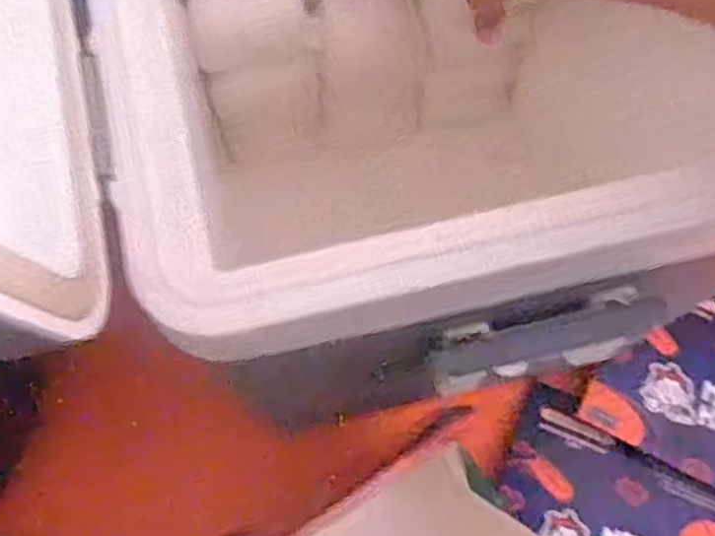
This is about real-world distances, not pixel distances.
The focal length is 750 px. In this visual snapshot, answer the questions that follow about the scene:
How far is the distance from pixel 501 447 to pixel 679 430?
0.440 feet

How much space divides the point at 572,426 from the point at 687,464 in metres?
0.08

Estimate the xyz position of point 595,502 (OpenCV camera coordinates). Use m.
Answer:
(0.172, 0.171, 0.574)

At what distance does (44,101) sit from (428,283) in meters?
0.17

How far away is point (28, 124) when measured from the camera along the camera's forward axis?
0.868ft

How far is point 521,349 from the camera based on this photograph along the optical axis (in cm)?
60.5

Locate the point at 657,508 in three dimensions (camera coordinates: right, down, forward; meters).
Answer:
(0.215, 0.174, 0.572)

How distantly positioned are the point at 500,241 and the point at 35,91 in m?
0.20

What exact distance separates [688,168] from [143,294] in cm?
43.0

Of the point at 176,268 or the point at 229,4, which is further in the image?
the point at 229,4

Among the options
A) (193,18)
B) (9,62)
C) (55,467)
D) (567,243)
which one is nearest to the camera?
(9,62)

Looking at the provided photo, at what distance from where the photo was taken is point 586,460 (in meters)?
0.58

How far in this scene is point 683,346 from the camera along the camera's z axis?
0.61 metres

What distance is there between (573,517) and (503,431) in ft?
0.25

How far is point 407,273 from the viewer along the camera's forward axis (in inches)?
12.42

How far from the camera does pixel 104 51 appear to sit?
0.986 feet

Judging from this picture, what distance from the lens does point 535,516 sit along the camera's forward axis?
22.35 inches

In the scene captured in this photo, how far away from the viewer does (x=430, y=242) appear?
12.43 inches

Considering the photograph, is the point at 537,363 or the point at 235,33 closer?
the point at 235,33

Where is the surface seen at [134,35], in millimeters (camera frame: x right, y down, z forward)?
(-95, -99, 310)

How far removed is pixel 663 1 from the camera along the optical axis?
0.39m

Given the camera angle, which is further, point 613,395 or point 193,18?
point 613,395

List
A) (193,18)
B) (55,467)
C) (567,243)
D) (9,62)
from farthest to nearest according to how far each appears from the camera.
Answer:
(55,467)
(193,18)
(567,243)
(9,62)
